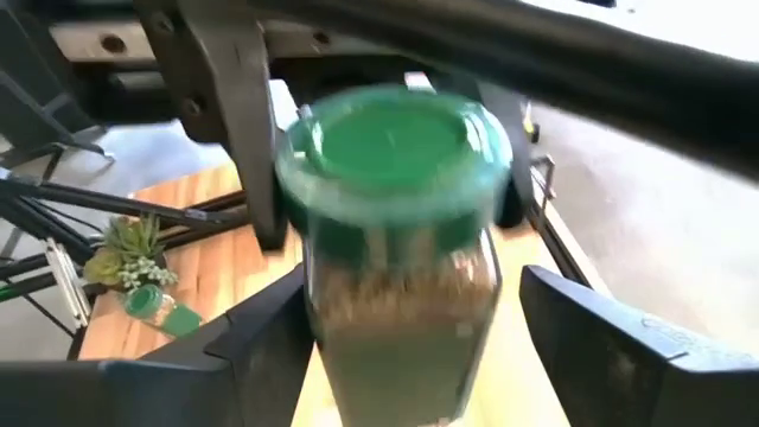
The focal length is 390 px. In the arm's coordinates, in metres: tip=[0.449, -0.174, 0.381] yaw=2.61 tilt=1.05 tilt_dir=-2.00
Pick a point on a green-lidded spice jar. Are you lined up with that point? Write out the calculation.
Green-lidded spice jar: at (394, 160)
Spot straight below the gripper: (424, 280)
Gap right in the picture ≈ -0.001 m
Gap up in the picture ≈ -0.005 m (measured in the arm's xy plane; from this camera angle, the point appears above the landing spot)
Picture right, in the arm's axes = (cos(yaw), sin(yaw)) = (cos(2.61), sin(2.61)) = (-0.862, 0.507)
Picture up, in the arm's axes = (-sin(yaw), cos(yaw)) = (-0.507, -0.862)
Move = gap right * picture right + gap up * picture up = -0.001 * (-0.862, 0.507) + (-0.005) * (-0.507, -0.862) = (0.003, 0.004) m
Target = tip + move = (0.449, -0.174) + (0.003, 0.004) = (0.452, -0.170) m
Distance to move = sqrt(0.003^2 + 0.004^2) = 0.005 m
Lined up (within 0.02 m)? 0.005 < 0.02, so yes
